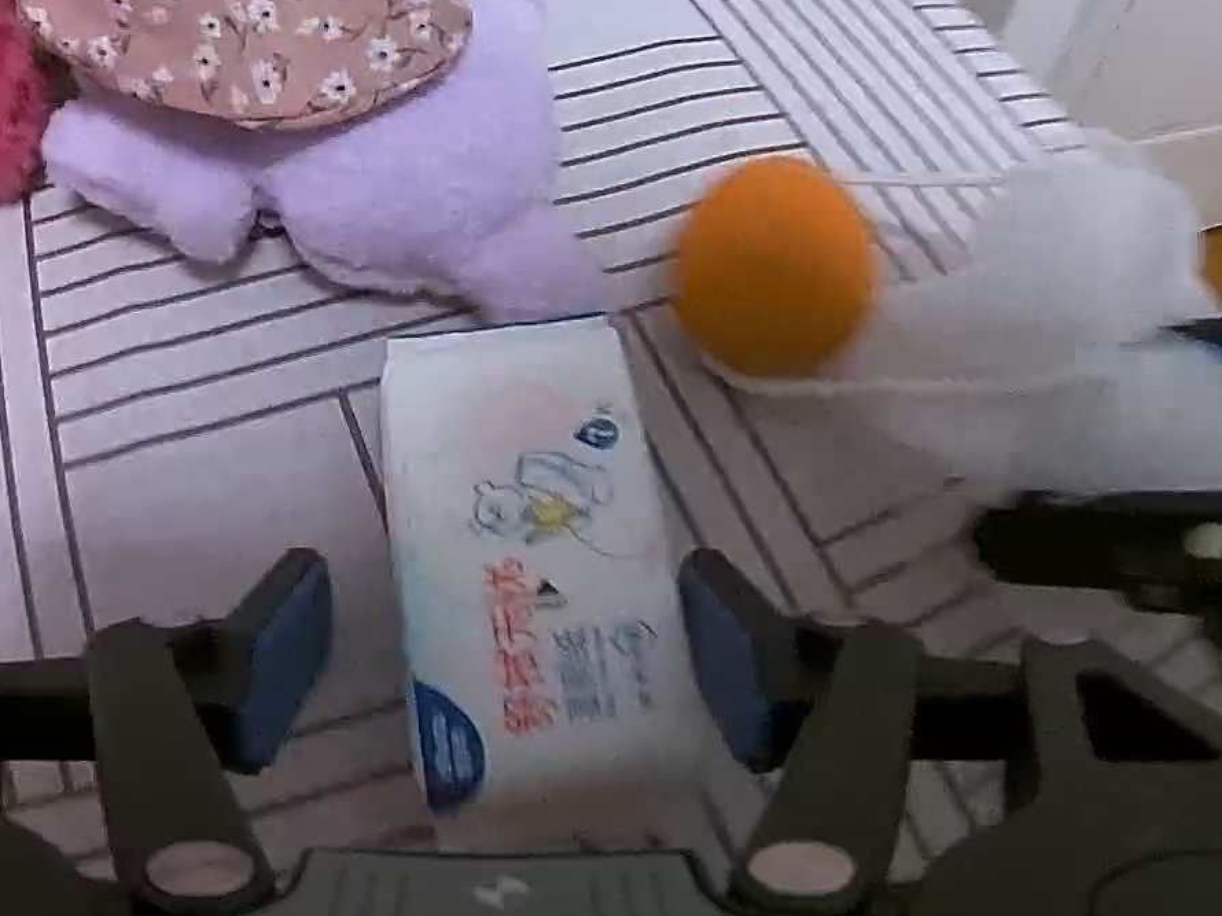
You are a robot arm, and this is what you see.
Which border of the frame, left or right, lies furthest from the sponge?
left

In standard image coordinates, is the x value of the purple plush less than half the image width?
yes

Is the purple plush the wrong answer to 'which is more to the right in this image, the purple plush or the sponge?'
yes

If every pixel's y is replaced by the image height minus y, which side of the orange ball does the white tissue pack land on, left or right?
left

If the orange ball stays put and the white tissue pack is nudged so they touch, which way is the white tissue pack nudged, left or right, as the camera sees it?
right

Moving sideways, through which edge could the pink floral cloth at 235,7 leave the frame only after the longer trip: right or left?
right

